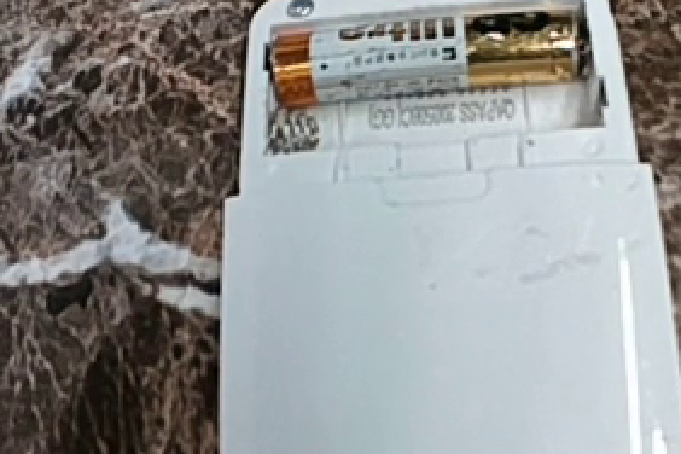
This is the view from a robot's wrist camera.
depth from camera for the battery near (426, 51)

I'd estimate 4.3 inches.

